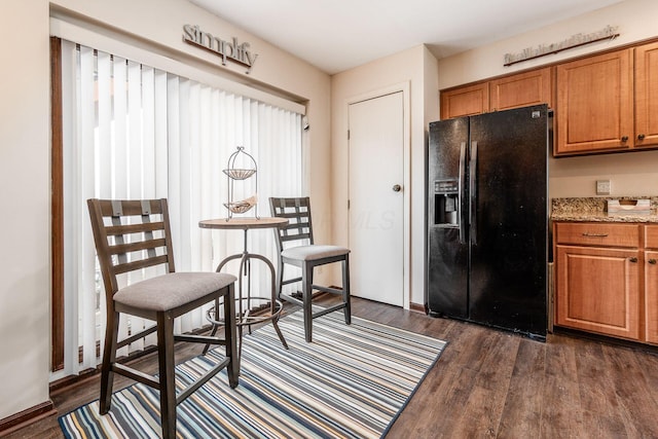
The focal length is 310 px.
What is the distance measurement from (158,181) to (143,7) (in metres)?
1.10

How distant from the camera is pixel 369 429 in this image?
1.40 meters

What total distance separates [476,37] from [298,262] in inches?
99.3

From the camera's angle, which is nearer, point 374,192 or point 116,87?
point 116,87

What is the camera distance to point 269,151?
2951mm

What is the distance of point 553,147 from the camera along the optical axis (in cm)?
257

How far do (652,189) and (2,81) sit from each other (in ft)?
13.4

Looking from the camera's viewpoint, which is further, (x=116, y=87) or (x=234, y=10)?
(x=234, y=10)

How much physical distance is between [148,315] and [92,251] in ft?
2.81

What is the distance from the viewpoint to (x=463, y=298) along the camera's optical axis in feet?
8.61

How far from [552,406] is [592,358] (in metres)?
0.79

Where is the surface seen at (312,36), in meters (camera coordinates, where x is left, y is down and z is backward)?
(0.15, -1.61, -2.74)

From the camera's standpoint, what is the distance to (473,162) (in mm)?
2490

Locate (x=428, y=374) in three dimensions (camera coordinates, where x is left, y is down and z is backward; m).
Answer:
(-0.59, 0.92, -1.85)

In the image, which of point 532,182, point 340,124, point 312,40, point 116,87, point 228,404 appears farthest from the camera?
point 340,124

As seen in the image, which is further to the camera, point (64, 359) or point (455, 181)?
point (455, 181)

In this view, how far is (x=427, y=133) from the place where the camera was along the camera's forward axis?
294cm

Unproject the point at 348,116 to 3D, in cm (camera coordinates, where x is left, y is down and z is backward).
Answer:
(-21, -113, -344)

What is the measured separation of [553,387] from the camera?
1.71 m

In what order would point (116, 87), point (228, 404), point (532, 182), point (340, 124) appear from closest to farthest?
point (228, 404) < point (116, 87) < point (532, 182) < point (340, 124)

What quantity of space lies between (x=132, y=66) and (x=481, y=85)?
2904mm

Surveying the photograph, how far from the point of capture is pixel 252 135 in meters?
2.77

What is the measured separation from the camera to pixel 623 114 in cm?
229
